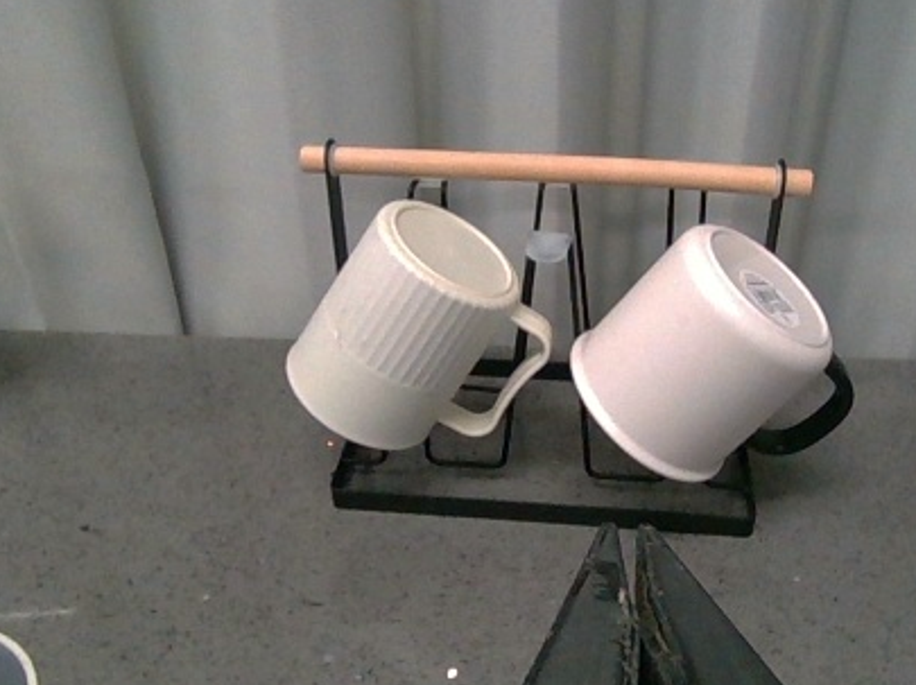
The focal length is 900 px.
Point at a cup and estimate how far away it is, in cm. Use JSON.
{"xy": [417, 306], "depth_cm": 39.5}
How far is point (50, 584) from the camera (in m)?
0.441
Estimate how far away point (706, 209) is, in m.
0.486
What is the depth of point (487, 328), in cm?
41.7
